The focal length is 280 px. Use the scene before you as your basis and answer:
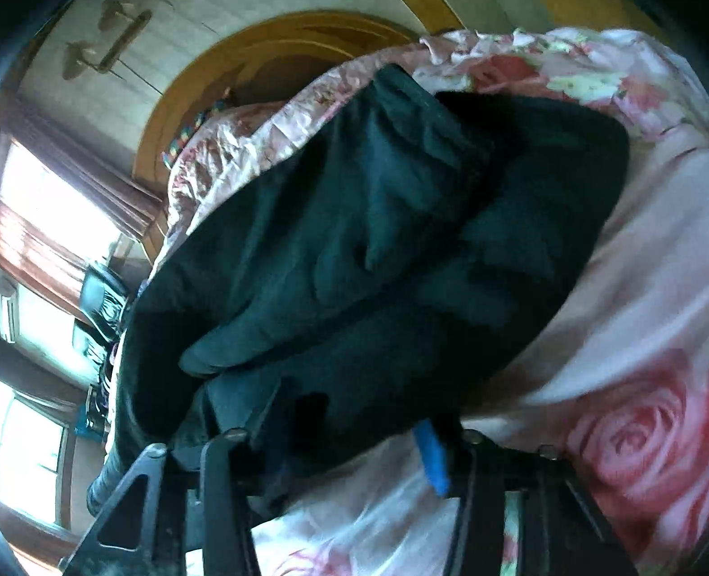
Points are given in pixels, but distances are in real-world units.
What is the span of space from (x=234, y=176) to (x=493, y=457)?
55.3 centimetres

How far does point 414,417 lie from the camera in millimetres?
89

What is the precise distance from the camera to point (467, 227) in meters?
0.10

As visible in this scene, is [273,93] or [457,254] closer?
[457,254]

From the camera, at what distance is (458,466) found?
6.1cm

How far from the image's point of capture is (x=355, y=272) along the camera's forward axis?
128 millimetres

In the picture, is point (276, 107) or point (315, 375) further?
point (276, 107)

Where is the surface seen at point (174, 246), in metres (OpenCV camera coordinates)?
(-0.620, -0.157, 0.808)

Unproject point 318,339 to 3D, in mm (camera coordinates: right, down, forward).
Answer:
(-19, 27, 142)

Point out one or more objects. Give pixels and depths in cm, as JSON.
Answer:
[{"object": "pants", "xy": [397, 266], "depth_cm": 11.8}]

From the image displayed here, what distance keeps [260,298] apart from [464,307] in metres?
0.13

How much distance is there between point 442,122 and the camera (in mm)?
98

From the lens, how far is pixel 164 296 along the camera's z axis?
0.759 ft

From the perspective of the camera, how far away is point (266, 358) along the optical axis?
16.4 centimetres

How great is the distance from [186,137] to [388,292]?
60.76 inches

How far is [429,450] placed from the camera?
0.246 ft

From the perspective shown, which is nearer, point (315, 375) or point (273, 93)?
point (315, 375)

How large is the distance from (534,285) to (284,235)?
0.16 m
